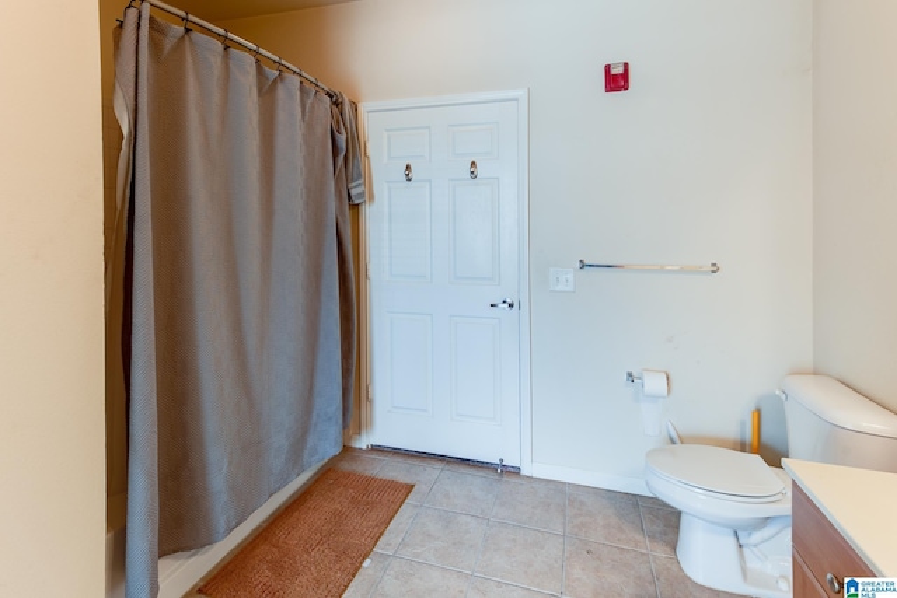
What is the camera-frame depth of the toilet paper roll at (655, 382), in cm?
193.9
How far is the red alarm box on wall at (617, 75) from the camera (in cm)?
192.6
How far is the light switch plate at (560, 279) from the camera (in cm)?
211.1
